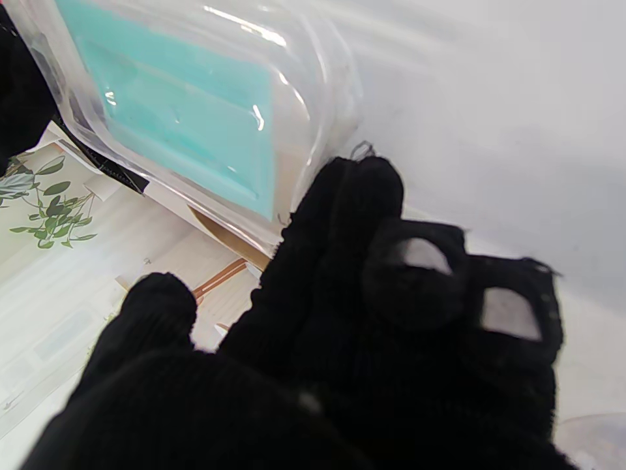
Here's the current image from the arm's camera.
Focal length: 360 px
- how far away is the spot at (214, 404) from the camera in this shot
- 2.6 inches.
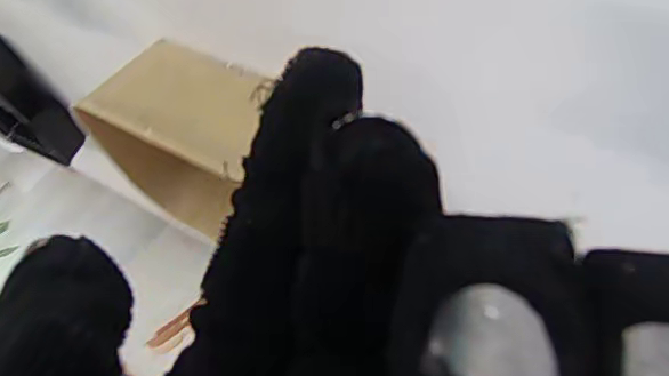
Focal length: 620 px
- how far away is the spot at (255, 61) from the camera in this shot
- 11.1 inches.
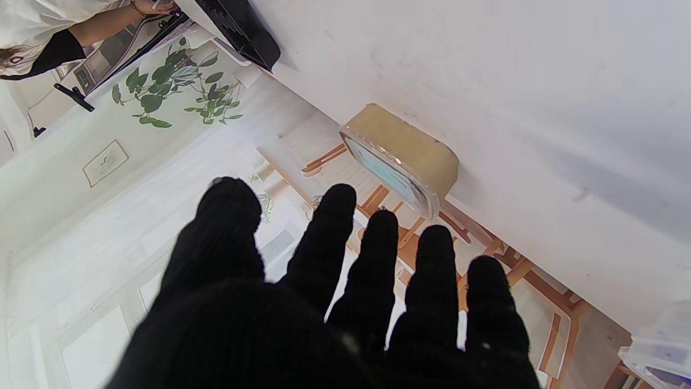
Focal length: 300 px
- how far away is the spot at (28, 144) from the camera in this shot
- 35.1 inches.
